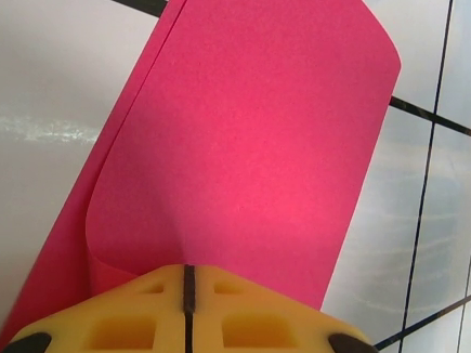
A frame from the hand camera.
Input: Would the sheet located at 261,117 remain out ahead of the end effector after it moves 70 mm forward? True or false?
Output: false
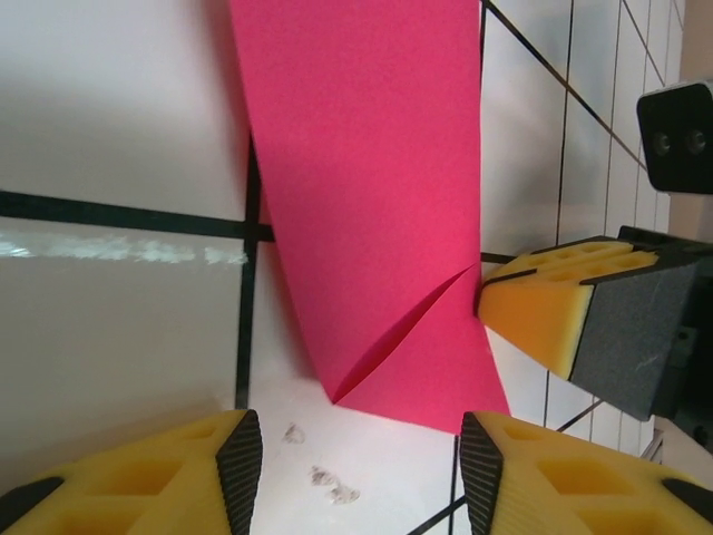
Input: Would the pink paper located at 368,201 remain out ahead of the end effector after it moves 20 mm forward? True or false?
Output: true
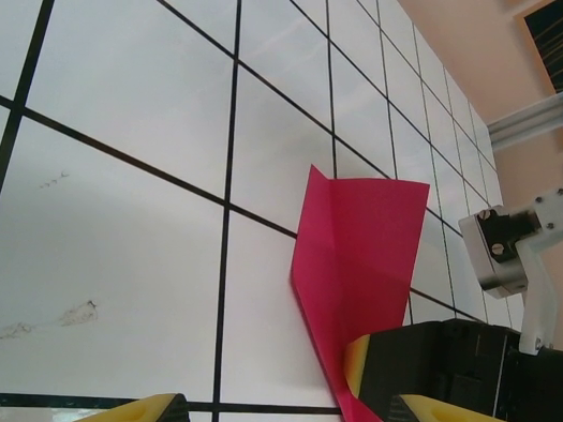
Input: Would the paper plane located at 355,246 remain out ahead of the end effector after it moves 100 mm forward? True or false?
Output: true
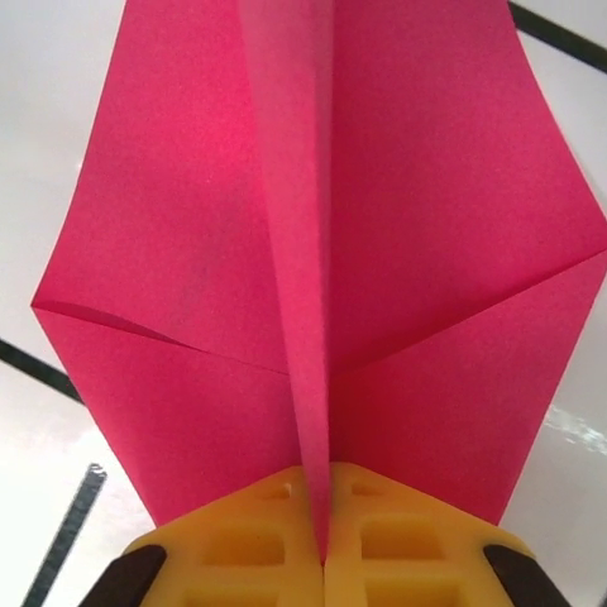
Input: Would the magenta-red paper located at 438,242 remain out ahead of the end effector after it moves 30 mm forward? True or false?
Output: false
